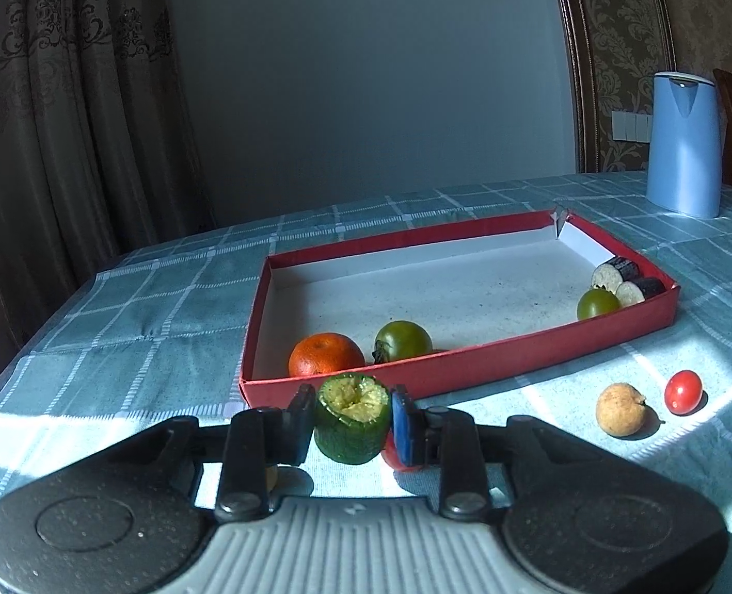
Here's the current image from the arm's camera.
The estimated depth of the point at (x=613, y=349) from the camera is 227 millimetres.
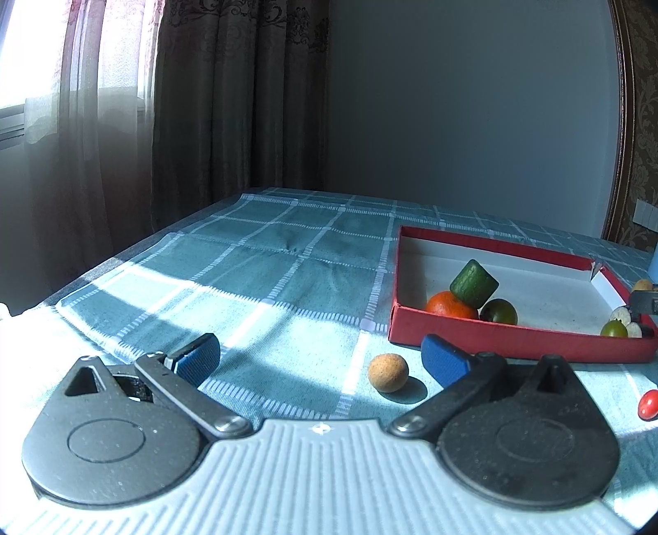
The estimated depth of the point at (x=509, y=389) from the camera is 78 millimetres.
